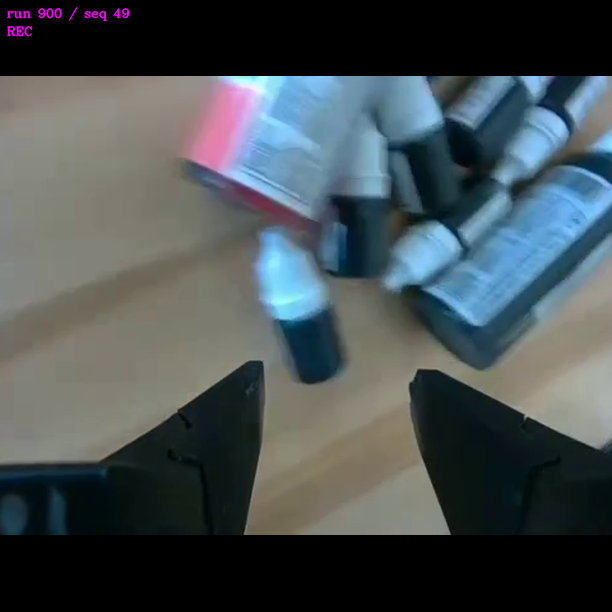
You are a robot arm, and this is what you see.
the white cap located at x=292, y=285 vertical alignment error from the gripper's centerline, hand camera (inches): up: 0.9
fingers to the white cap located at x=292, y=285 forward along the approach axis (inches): 0.5
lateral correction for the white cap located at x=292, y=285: left
